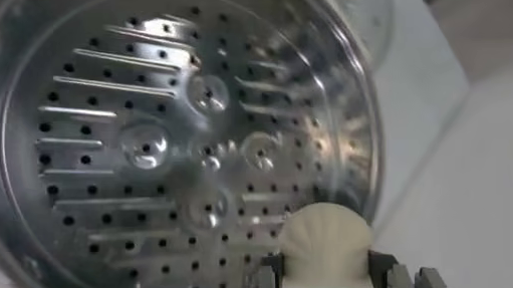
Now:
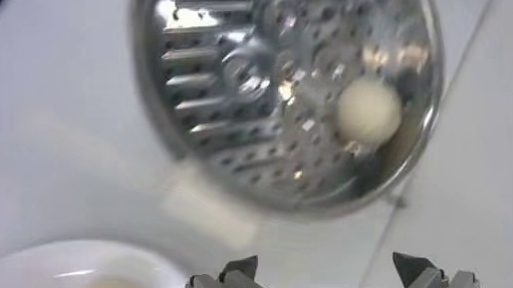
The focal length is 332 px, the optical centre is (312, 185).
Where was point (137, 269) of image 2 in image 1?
out of view
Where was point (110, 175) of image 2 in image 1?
out of view
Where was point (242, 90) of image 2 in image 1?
[139, 163]
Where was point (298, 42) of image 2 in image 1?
[227, 121]
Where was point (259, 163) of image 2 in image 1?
[142, 254]
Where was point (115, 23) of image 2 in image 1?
hidden
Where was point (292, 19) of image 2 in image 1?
[224, 97]
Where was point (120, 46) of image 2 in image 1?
hidden
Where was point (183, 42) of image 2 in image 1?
[73, 97]
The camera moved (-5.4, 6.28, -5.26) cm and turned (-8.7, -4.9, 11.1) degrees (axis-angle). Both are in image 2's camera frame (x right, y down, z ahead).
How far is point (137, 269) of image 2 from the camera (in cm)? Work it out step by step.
Match in image 1: out of view, so can't triangulate
Estimated depth ~ 41.0 cm
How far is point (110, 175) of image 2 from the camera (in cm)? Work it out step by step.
Match in image 1: out of view, so can't triangulate
Estimated depth ~ 41.0 cm
